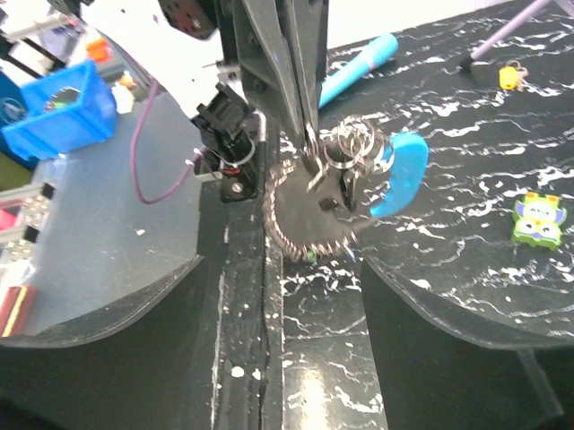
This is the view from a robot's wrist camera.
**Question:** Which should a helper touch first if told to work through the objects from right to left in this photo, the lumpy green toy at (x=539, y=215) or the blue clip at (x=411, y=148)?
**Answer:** The lumpy green toy

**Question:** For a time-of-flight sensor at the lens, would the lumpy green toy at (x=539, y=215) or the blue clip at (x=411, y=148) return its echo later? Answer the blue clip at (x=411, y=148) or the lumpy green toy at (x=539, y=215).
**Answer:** The lumpy green toy

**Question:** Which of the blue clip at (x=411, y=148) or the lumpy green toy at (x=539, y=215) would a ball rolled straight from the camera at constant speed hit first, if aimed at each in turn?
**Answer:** The blue clip

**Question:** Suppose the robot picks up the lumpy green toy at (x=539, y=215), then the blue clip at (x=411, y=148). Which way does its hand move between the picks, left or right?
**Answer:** Left

